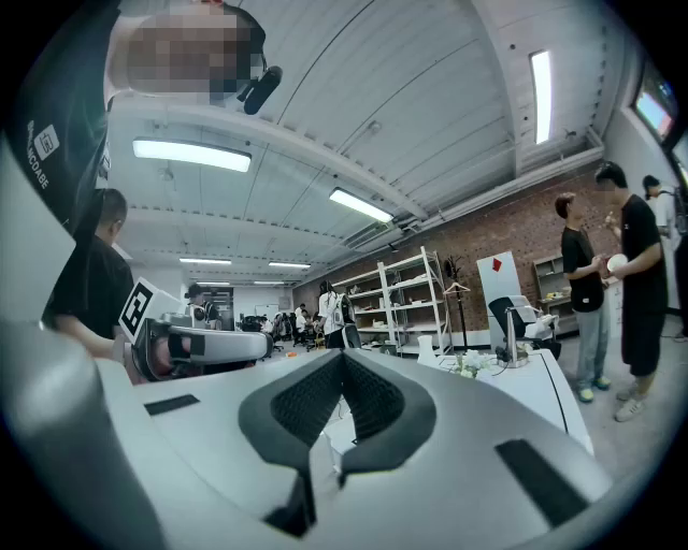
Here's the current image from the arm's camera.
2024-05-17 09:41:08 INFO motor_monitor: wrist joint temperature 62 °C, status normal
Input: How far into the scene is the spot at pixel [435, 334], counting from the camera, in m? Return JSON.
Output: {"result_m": 2.90}
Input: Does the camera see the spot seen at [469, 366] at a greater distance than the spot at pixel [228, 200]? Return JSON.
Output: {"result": false}
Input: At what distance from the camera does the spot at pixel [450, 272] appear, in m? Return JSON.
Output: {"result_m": 2.54}
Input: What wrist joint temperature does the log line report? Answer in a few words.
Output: 62 °C
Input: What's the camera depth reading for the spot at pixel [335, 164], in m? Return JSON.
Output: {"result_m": 1.67}
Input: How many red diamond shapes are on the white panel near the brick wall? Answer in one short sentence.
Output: There is one red diamond on the panel.
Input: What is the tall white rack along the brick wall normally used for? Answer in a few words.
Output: Storing things on shelves
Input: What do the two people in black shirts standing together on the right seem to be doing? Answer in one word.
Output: Talking
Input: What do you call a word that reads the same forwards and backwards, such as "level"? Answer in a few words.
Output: A palindrome
